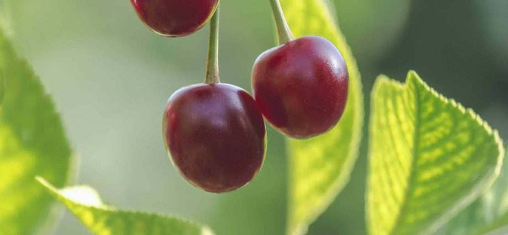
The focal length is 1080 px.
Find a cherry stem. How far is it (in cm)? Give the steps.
Pixel: (213, 51)
Edges: (211, 83), (217, 5)
Size in the image = √((217 − 211)² + (83 − 5)²) = 78 px
Actual size ≈ 1.5 cm
Distance from the camera = focal length × actual size / size in the image = 1080 × 1.5 / 78 = 20.8 cm
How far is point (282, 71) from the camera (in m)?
0.208
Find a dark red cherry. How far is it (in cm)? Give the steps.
Pixel: (214, 135)
Edges: (186, 87), (243, 185)
Size in the image = √((243 − 186)² + (185 − 87)²) = 113 px
Actual size ≈ 2.2 cm
Distance from the camera = focal length × actual size / size in the image = 1080 × 2.2 / 113 = 21.0 cm
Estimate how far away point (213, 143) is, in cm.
20.4
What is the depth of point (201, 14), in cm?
19.6
